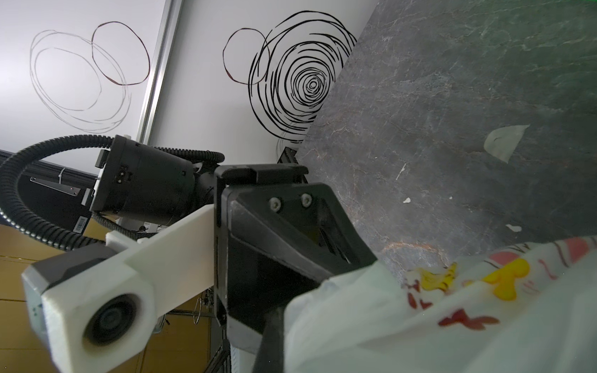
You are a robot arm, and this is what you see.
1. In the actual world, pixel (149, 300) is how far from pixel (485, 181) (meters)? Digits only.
0.320
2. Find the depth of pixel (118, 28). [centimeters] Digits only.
48.1
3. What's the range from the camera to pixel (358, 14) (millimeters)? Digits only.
598
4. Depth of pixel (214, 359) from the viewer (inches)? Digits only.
28.3
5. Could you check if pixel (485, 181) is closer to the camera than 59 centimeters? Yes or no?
Yes
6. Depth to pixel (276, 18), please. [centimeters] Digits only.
55.7
